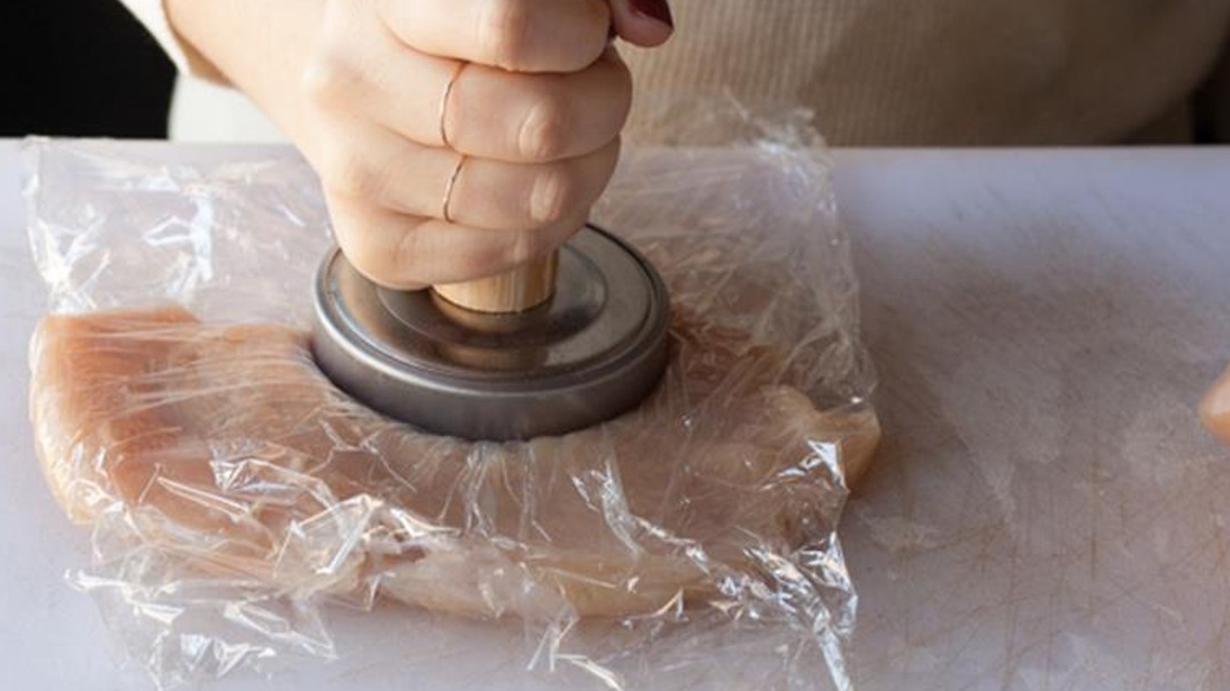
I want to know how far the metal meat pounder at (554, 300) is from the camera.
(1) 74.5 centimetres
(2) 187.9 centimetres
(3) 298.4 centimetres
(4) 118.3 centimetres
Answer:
(1)
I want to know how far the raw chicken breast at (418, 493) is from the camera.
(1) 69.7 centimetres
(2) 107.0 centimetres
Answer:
(1)
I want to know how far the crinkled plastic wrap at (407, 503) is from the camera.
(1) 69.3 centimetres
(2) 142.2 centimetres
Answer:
(1)
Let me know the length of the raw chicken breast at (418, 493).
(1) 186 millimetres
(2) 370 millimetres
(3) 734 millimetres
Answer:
(1)
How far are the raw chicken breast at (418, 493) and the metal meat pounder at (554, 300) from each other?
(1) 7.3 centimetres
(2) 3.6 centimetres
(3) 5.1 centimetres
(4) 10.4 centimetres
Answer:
(1)
